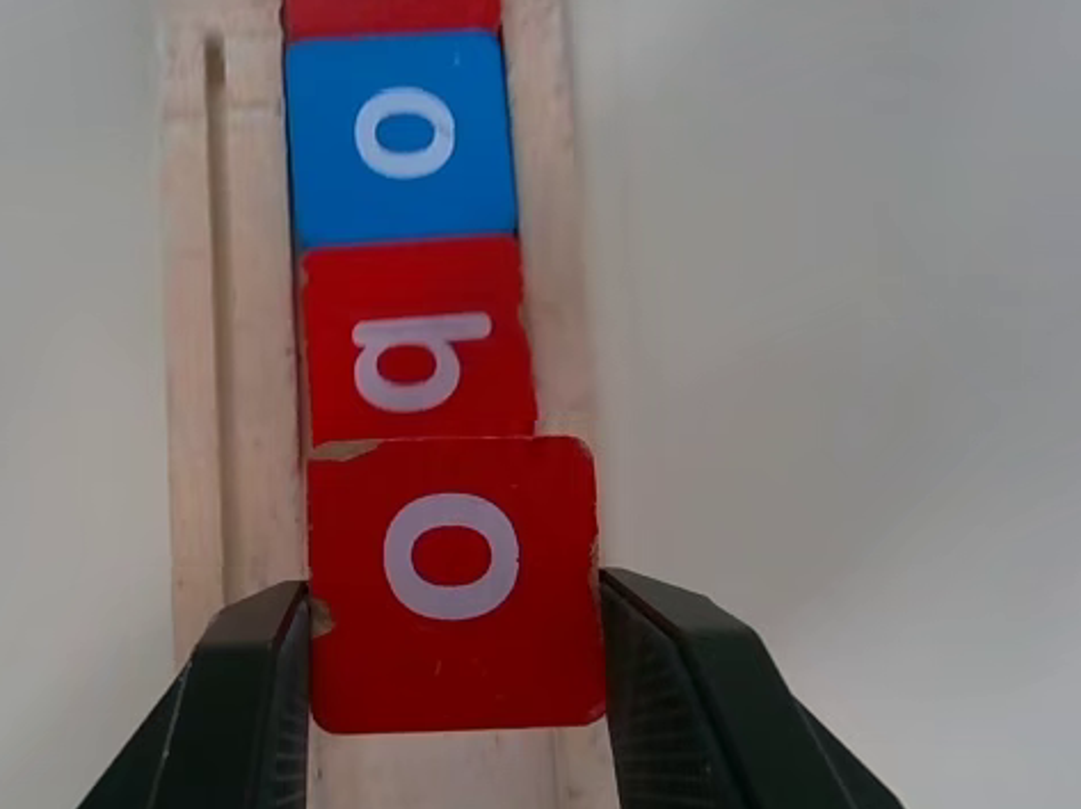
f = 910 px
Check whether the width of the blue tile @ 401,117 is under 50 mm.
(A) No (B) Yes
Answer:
(B) Yes
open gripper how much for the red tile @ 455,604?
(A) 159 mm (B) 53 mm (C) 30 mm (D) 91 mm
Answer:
(C) 30 mm
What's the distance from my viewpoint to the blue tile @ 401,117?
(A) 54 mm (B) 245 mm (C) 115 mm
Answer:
(C) 115 mm
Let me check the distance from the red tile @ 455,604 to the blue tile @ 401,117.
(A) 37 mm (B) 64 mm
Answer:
(B) 64 mm
